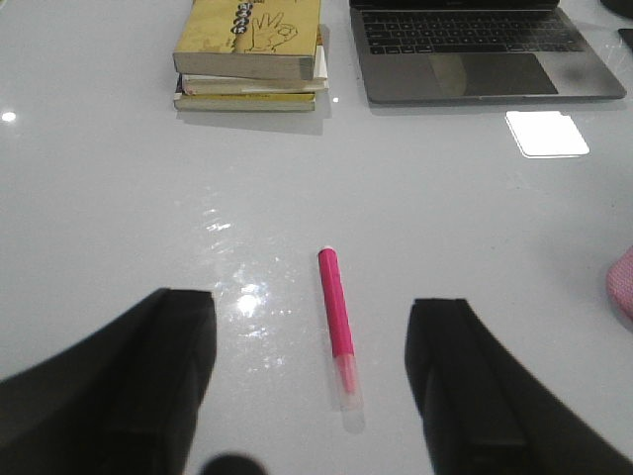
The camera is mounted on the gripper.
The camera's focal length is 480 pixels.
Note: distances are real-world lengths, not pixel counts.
[request] Find the distance between the point at [193, 415] and the point at [117, 310].
[reply] 314 millimeters.
[request] In this image, which is closer: the point at [284, 360] or the point at [536, 162]?
[reply] The point at [284, 360].
[request] Kindly provide the distance between the point at [284, 360] and the point at [510, 78].
[reply] 431 millimeters.
[request] The point at [310, 330] is how far from the camera?
[reply] 372 millimeters.
[request] Find the distance between the point at [571, 341] and the point at [310, 330].
[reply] 199 millimeters.
[request] Which sits closer to the camera, the point at [117, 310] or the point at [510, 78], in this frame?
[reply] The point at [117, 310].
